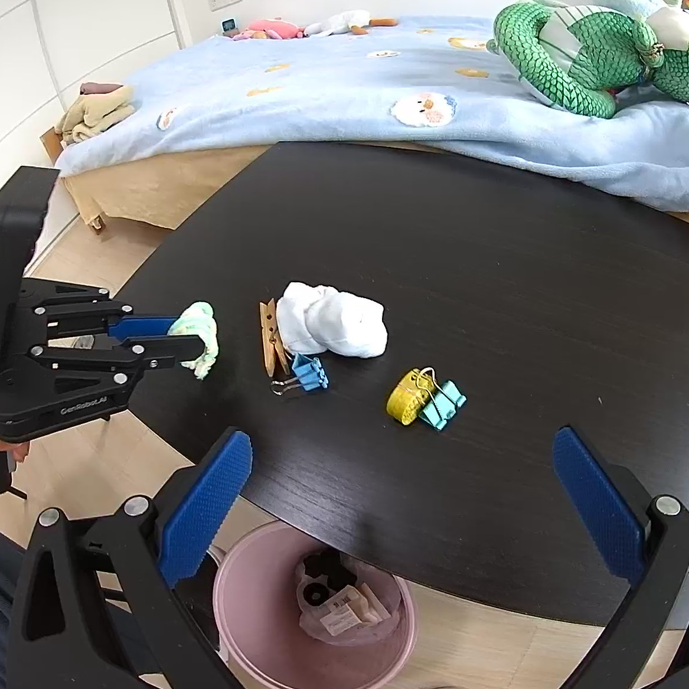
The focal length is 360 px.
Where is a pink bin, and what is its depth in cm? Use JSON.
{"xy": [253, 594], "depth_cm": 32.4}
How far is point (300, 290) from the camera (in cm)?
22.9
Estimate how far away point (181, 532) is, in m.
0.063
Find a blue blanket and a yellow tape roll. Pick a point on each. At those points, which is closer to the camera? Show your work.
Blue blanket: pixel (227, 92), depth ≈ 53.0 cm
Yellow tape roll: pixel (407, 399), depth ≈ 18.9 cm
Comparison: 18.9 < 53.0
Closer to the camera: yellow tape roll
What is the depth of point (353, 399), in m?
0.212
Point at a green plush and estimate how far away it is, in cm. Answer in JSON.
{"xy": [568, 55], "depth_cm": 33.5}
